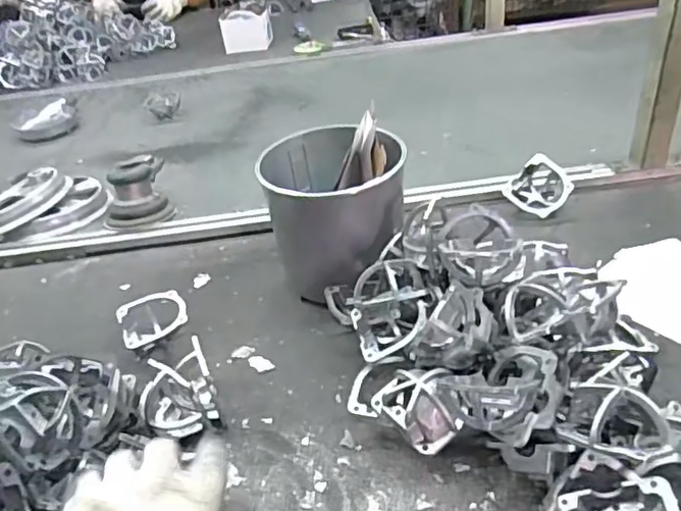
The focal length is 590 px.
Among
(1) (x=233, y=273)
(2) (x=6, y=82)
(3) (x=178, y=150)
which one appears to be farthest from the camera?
(2) (x=6, y=82)

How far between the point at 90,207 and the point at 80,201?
0.075 ft

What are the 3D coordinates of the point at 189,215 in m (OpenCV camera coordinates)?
(-0.258, -0.068, 1.004)

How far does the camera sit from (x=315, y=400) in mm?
639

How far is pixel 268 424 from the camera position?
0.620 meters

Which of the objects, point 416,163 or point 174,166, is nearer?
point 416,163

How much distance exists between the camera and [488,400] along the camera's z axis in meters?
0.545

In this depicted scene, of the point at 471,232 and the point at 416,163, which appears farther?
the point at 416,163

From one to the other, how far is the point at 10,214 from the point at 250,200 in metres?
0.397

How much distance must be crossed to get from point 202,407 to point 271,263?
0.305m

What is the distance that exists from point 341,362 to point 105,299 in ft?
1.212

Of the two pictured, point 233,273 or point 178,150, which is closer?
point 233,273

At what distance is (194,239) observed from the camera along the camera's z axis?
3.165 feet

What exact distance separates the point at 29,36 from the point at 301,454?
1.751 metres

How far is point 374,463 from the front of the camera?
1.857 ft

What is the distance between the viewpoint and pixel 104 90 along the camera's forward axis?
163.5 centimetres

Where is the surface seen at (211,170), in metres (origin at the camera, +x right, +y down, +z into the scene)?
(-0.246, -0.161, 1.125)

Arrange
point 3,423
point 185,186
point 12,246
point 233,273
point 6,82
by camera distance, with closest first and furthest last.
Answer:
point 3,423 < point 233,273 < point 12,246 < point 185,186 < point 6,82

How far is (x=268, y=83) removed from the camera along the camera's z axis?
1.494m

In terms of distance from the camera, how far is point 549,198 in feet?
2.941

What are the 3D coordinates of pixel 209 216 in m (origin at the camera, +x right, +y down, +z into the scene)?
(-0.220, -0.065, 0.992)

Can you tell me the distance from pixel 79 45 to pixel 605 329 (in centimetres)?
176.6

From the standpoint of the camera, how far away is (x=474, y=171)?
102.5cm
